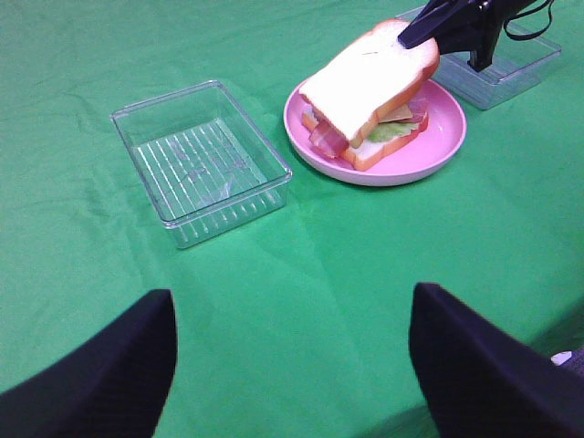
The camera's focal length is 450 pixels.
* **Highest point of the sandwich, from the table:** 120 mm
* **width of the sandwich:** 164 mm
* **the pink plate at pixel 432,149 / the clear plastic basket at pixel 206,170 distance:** 261 mm
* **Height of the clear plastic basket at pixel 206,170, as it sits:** 48 mm
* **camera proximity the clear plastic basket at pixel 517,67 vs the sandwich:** the sandwich
